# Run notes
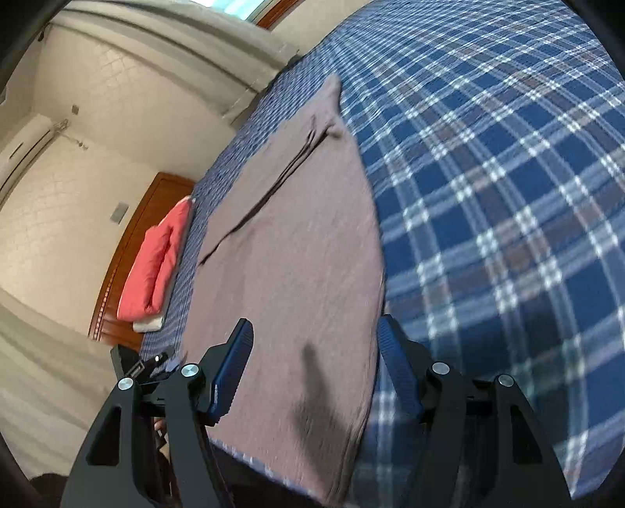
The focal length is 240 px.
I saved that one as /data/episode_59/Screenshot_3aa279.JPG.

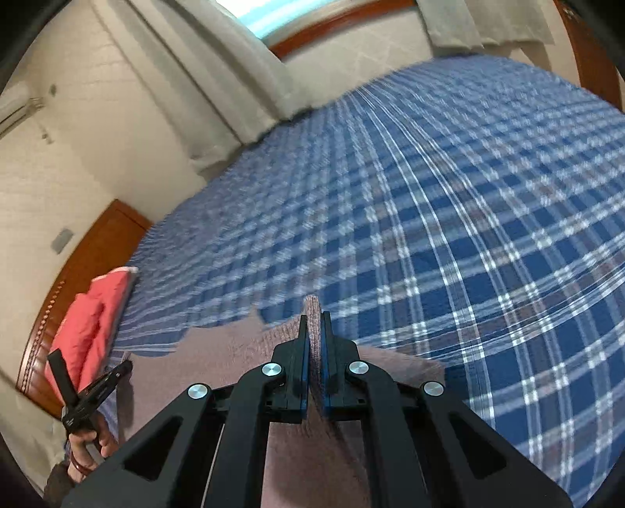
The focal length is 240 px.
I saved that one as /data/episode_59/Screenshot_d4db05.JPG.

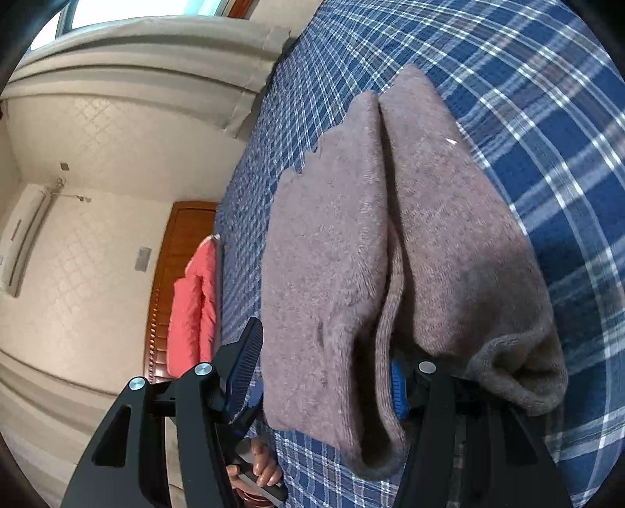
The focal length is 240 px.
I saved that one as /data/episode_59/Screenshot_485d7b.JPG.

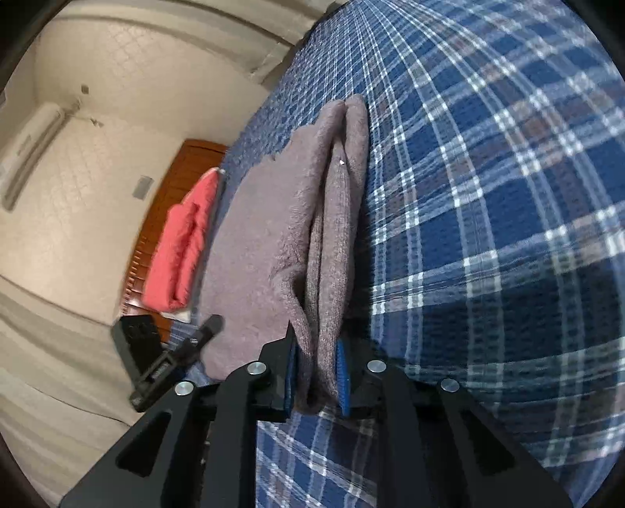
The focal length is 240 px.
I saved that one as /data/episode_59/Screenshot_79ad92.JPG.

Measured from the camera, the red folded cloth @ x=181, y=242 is 79 centimeters away.
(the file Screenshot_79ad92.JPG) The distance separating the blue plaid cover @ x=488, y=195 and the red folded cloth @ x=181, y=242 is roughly 91 centimeters.
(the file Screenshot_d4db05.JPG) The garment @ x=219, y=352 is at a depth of 25 centimeters.
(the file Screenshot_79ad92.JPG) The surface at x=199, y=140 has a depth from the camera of 142 centimeters.
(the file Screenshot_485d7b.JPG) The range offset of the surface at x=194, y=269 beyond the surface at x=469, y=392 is 86 centimeters.
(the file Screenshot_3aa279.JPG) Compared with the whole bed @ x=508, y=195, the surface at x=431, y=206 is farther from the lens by 4 centimeters.
